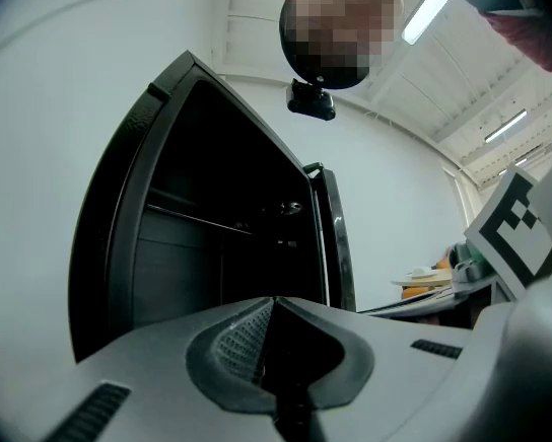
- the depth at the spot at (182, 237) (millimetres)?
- 367 millimetres or so.
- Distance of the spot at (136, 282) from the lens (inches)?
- The depth is 9.7 inches.
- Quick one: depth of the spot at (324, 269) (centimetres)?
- I'd estimate 33.3 centimetres.
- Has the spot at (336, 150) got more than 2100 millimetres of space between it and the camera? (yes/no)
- No
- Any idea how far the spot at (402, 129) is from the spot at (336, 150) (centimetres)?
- About 173.3 centimetres apart.
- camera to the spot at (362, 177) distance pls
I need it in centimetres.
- 131.4 centimetres.
